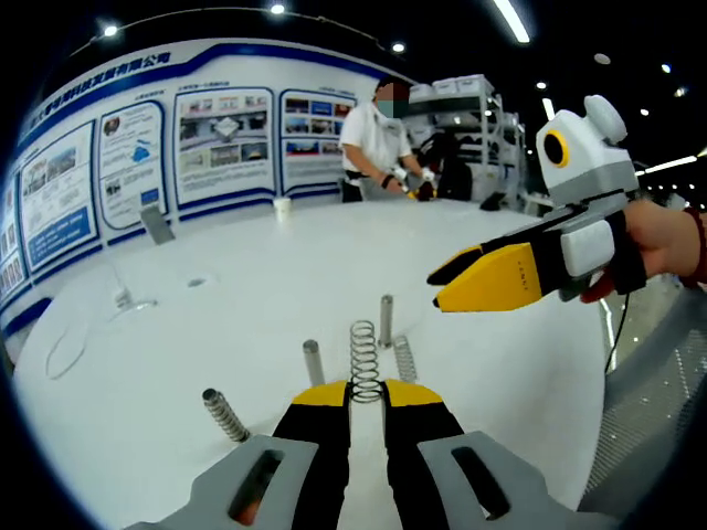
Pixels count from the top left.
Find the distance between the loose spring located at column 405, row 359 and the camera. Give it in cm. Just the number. 22
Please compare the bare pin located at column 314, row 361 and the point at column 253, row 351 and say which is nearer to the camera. bare pin located at column 314, row 361
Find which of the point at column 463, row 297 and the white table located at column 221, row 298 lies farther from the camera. white table located at column 221, row 298
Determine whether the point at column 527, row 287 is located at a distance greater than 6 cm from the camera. Yes
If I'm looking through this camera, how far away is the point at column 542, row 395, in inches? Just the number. 6
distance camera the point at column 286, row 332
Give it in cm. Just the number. 26
